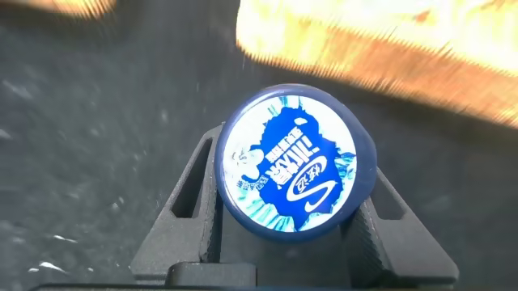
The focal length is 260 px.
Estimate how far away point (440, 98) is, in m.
0.208
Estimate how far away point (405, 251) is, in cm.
7.3
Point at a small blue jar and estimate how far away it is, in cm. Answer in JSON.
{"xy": [295, 161], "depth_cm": 7.9}
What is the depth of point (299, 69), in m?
0.218
